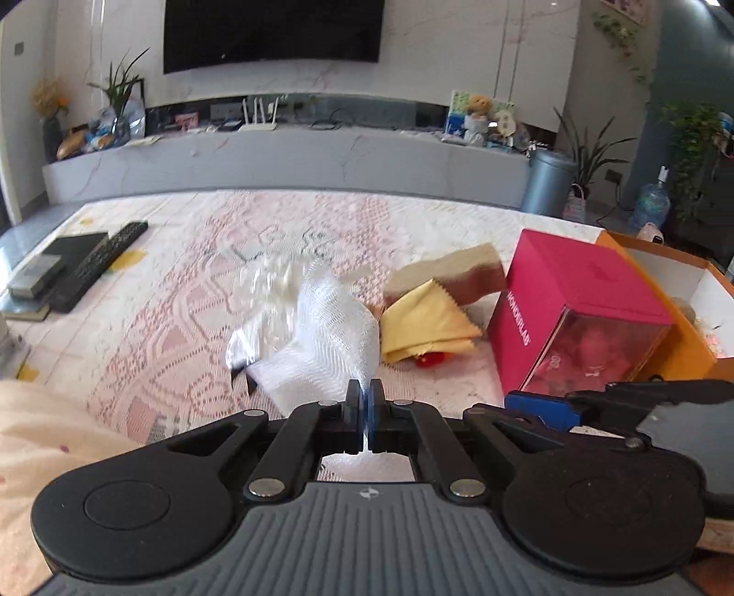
[request] Determine whether the spot at pixel (307, 27) is positioned farther from the camera than the spot at pixel (175, 105).
[reply] No
[request] What is the depth value of the spot at pixel (427, 94)? (in centimeters)
[reply] 160 cm
[request] Work out how far the spot at pixel (462, 302) is from the camera's viewpoint. (in centimeters)
[reply] 30 cm
[request] Estimate the distance between the camera and the spot at pixel (434, 433). (in centimeters)
[reply] 8 cm
[request] Need depth of the spot at pixel (292, 97) from the camera. (in centimeters)
[reply] 158 cm
[request] Give me the range from the camera to the spot at pixel (478, 61). (in centimeters)
[reply] 146 cm
